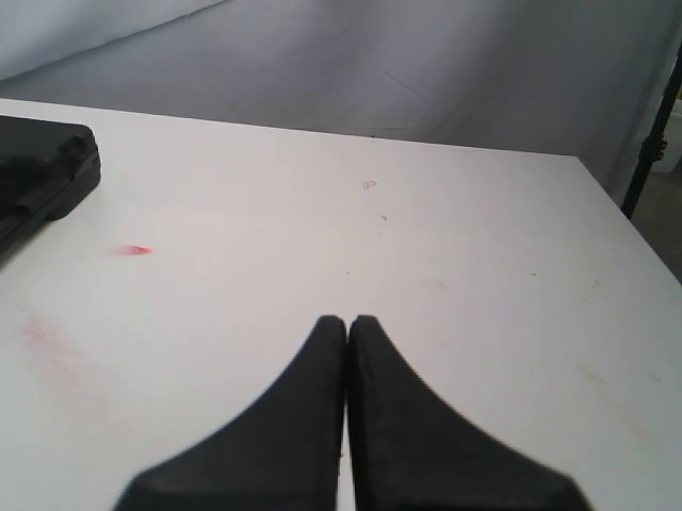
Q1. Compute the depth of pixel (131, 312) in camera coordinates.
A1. about 38 centimeters

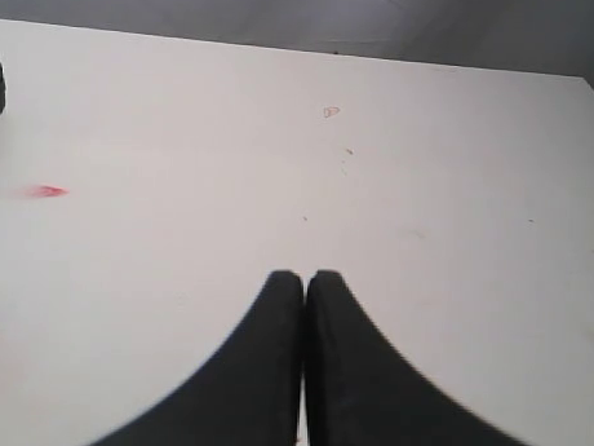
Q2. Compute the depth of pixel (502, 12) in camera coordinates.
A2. about 95 centimeters

